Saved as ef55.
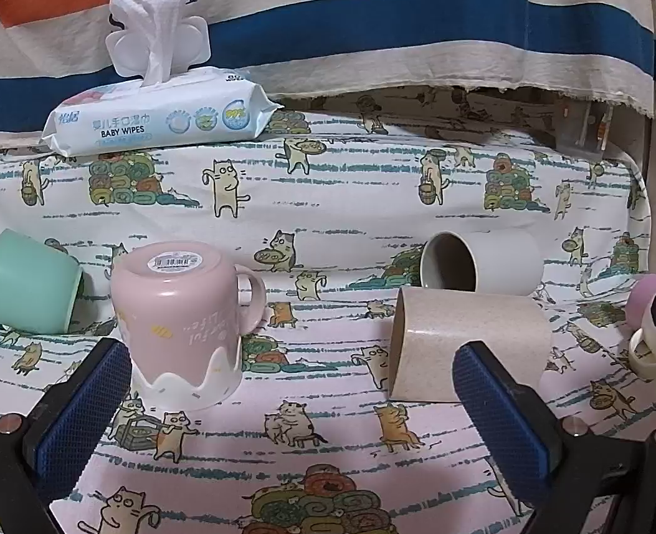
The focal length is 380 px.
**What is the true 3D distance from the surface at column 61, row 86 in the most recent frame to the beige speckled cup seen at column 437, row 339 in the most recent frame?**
43.2cm

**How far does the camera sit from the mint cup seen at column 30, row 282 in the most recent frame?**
26.0cm

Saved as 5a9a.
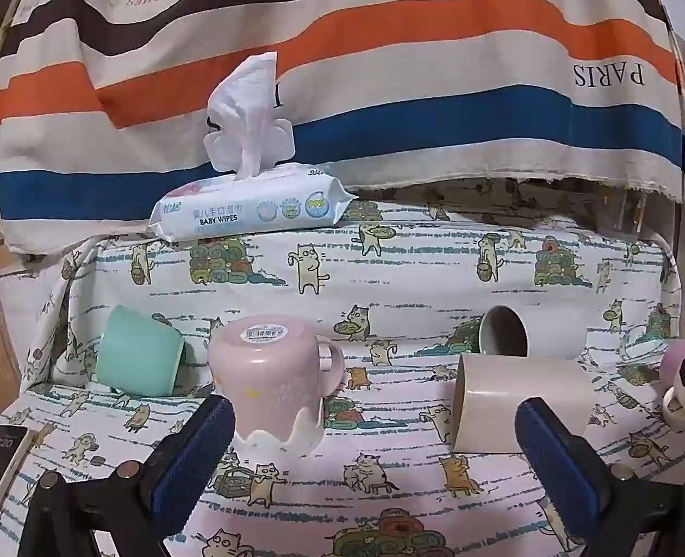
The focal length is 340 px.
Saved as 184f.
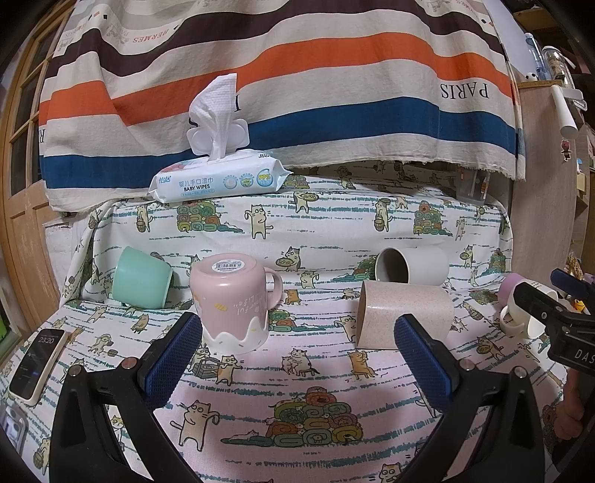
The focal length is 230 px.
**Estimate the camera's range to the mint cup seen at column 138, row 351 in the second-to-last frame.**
29.3cm

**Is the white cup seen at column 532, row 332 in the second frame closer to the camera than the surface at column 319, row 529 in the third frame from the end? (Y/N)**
N

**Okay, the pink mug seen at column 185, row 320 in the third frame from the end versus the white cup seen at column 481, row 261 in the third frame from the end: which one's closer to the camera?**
the pink mug

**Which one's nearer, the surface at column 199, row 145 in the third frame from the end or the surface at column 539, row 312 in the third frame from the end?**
the surface at column 539, row 312 in the third frame from the end

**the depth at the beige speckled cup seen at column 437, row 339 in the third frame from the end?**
22.0cm

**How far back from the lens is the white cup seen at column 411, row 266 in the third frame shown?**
29.3cm

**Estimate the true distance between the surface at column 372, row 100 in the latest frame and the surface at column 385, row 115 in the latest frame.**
3.9cm

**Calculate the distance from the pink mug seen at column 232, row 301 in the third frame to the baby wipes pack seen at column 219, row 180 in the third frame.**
18.3cm

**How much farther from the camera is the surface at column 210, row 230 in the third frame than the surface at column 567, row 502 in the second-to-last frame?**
28.0cm

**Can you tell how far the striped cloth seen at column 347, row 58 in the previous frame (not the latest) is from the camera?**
34.1cm

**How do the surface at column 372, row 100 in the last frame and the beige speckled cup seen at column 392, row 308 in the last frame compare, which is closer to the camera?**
the beige speckled cup seen at column 392, row 308 in the last frame

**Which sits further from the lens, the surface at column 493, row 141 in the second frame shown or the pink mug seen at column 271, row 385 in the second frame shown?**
the surface at column 493, row 141 in the second frame shown

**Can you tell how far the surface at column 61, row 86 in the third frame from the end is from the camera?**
30.7cm

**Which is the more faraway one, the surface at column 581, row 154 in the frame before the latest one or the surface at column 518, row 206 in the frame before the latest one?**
the surface at column 518, row 206 in the frame before the latest one

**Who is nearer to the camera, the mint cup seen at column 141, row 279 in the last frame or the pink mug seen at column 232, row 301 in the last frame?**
the pink mug

